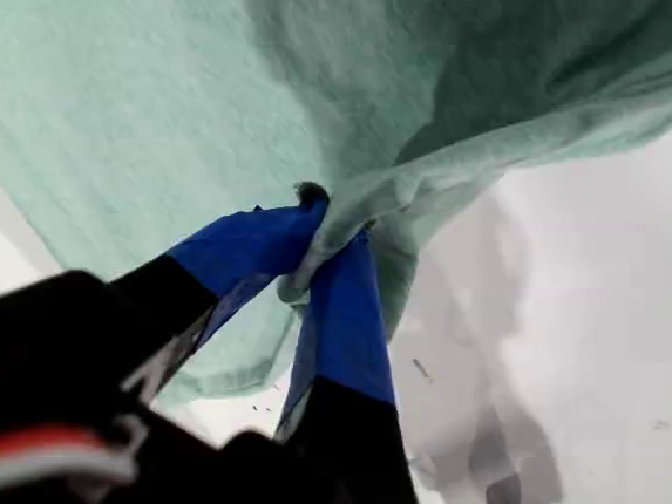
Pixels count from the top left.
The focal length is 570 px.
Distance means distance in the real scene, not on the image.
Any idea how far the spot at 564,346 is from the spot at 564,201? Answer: 6.5 centimeters
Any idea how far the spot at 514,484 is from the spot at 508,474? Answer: 0.8 centimeters
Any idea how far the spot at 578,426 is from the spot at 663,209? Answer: 10.8 centimeters
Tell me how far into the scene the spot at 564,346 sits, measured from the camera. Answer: 22.8 centimeters
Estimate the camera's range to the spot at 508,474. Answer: 28.2 centimeters
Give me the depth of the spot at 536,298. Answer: 21.9 centimeters
